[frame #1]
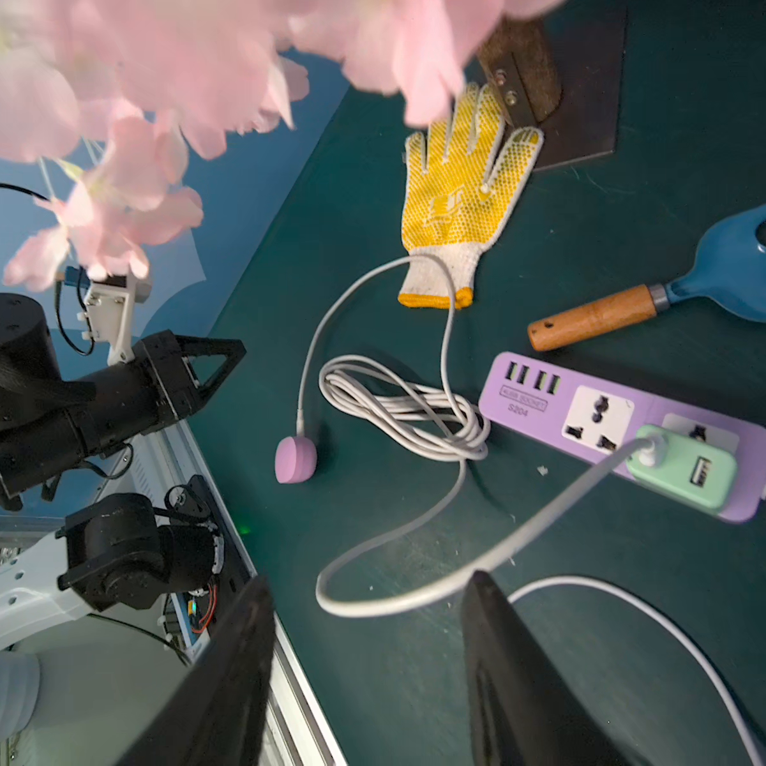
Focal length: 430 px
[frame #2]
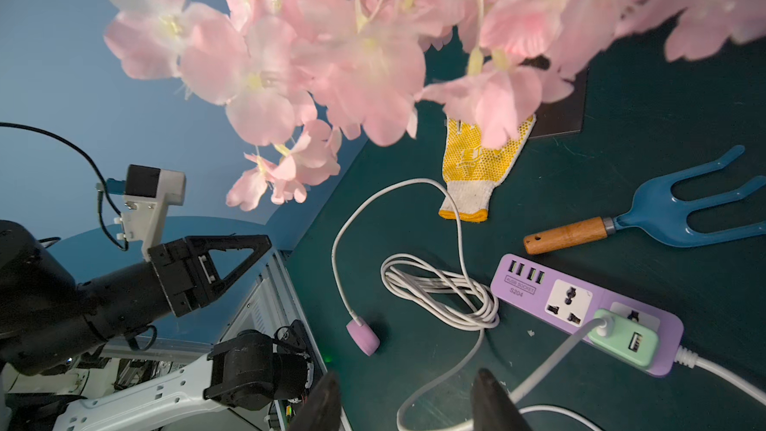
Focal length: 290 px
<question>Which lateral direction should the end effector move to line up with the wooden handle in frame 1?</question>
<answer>right</answer>
